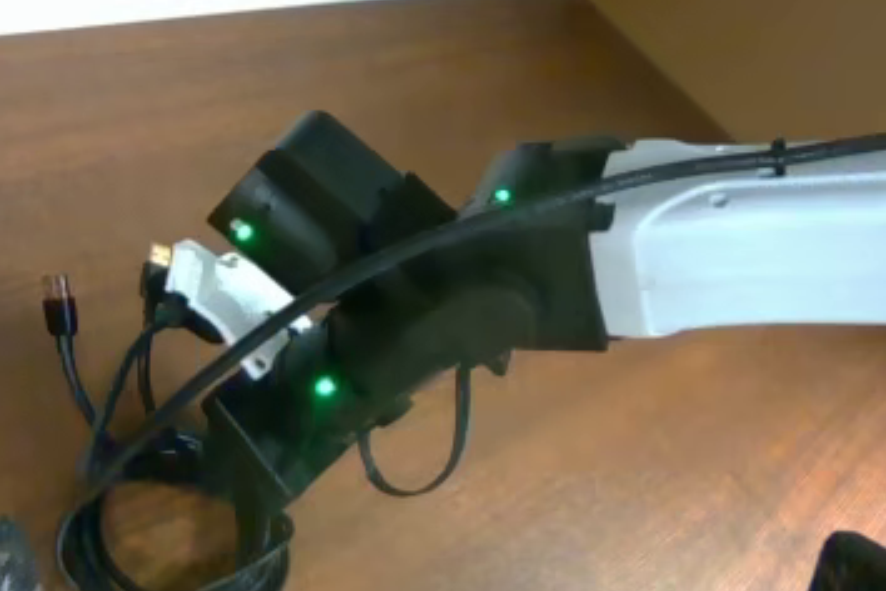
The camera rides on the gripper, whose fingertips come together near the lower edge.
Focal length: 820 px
Question: What is the depth gap between the gripper fingertips and the small plug at (61, 306), along the approach direction only? I need it in centimetres. Answer in a sentence.
Answer: Moving straight along its axis, the tool tip reaches the level of the small plug at (61, 306) after 32.6 cm.

Question: Give the lateral move that would center the gripper on the small plug at (61, 306). I need it in centimetres. Answer in a sentence.
Answer: The left/right displacement of the small plug at (61, 306) relative to the tool tip is 20.9 cm to the left.

